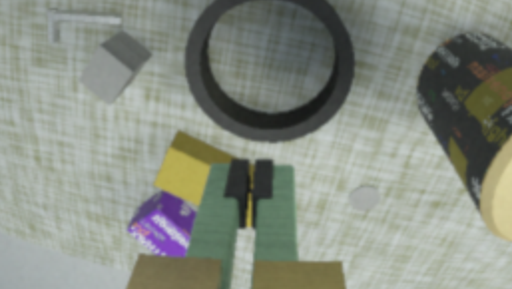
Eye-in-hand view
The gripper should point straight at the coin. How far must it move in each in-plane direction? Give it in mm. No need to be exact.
right 73 mm, down 85 mm
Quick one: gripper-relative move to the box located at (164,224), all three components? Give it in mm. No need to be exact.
left 72 mm, down 92 mm, forward 70 mm
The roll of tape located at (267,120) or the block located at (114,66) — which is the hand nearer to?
the roll of tape
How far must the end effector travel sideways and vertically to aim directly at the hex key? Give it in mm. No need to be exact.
left 115 mm, up 52 mm
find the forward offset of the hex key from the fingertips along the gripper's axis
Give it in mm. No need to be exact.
roughly 91 mm
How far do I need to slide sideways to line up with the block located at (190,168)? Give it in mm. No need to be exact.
left 47 mm
